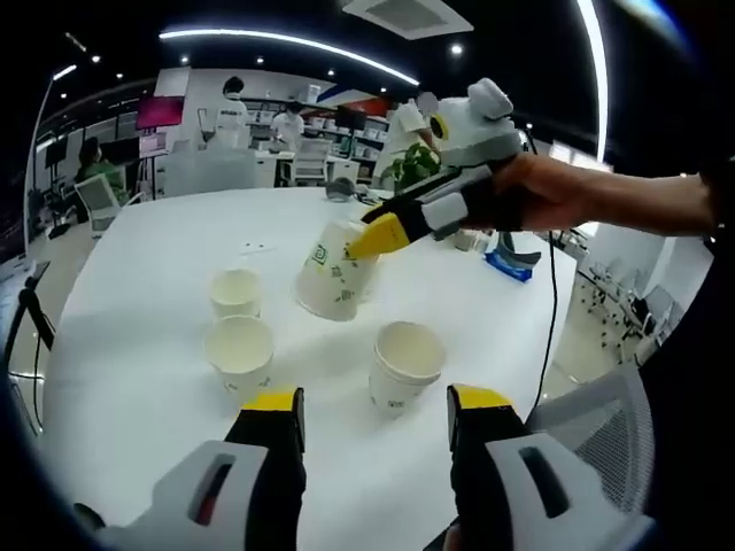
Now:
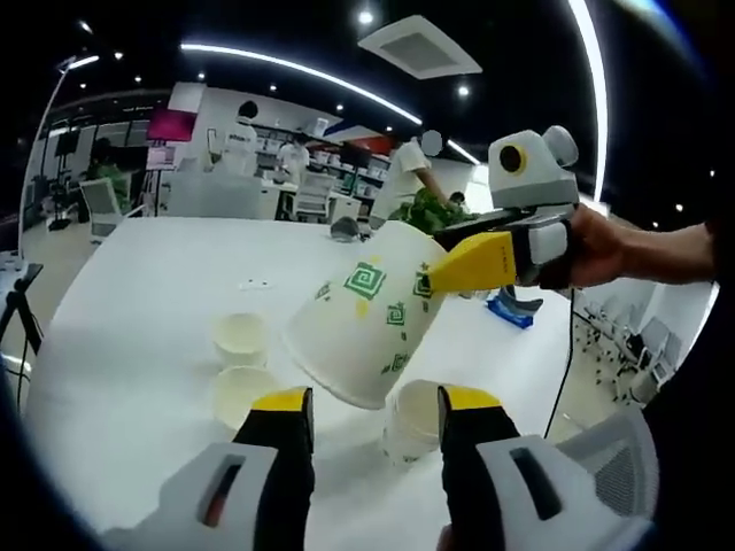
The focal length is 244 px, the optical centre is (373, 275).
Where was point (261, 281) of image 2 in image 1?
[257, 244]
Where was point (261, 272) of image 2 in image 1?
[258, 236]
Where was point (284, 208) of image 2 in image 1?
[282, 176]
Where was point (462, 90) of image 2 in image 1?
[455, 48]
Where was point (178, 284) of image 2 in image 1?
[179, 257]
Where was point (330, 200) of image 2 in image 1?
[327, 164]
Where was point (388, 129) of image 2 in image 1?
[382, 90]
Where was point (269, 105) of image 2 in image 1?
[258, 77]
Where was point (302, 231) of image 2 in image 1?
[299, 195]
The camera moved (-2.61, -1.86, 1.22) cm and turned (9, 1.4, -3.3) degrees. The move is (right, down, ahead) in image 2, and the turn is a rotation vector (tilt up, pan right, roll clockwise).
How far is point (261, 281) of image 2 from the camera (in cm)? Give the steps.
Same point in image 1: (257, 244)
Lens distortion: too large to triangulate
Depth by eye ~ 52.2 cm
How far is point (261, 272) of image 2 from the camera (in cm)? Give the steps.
Same point in image 1: (258, 236)
Lens distortion: too large to triangulate
Depth by eye ~ 56.5 cm
